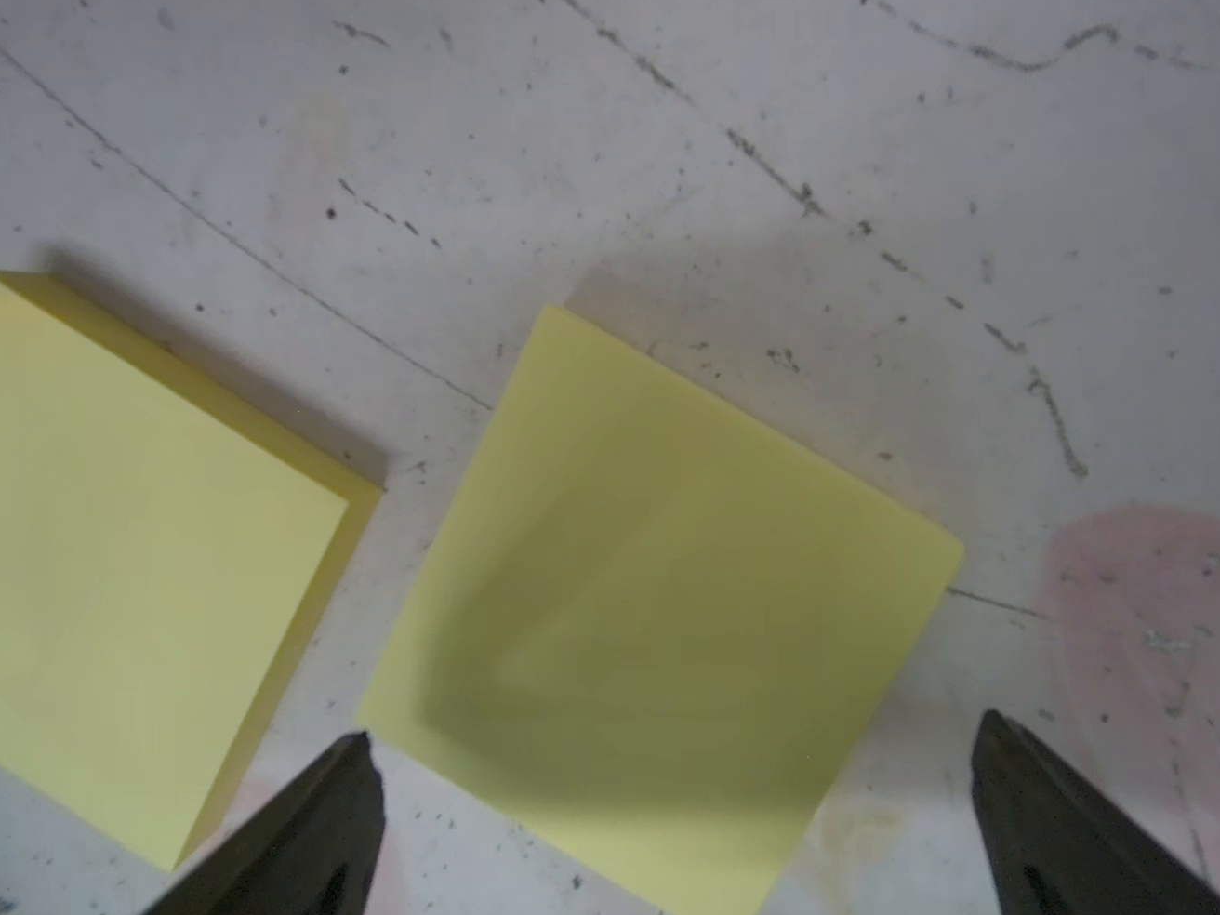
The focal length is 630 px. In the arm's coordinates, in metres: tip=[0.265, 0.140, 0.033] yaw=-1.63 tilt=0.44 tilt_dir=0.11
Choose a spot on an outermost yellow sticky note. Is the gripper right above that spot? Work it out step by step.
Outermost yellow sticky note: at (665, 615)
Spot straight below the gripper: (679, 726)
Gap right in the picture ≈ -0.003 m
Gap up in the picture ≈ 0.019 m
Picture right, in the arm's axes = (cos(yaw), sin(yaw)) = (cos(-1.63), sin(-1.63)) = (-0.059, -0.998)
Picture up, in the arm's axes = (-sin(yaw), cos(yaw)) = (0.998, -0.059)
Move = gap right × picture right + gap up × picture up = -0.003 × (-0.059, -0.998) + 0.019 × (0.998, -0.059) = (0.019, 0.002) m
New position = tip + move = (0.265, 0.140) + (0.019, 0.002) = (0.284, 0.142) m
Length of the move = √(0.019² + 0.002²) = 0.019 m
Lined up (within 0.02 m)? 0.019 < 0.02, so yes
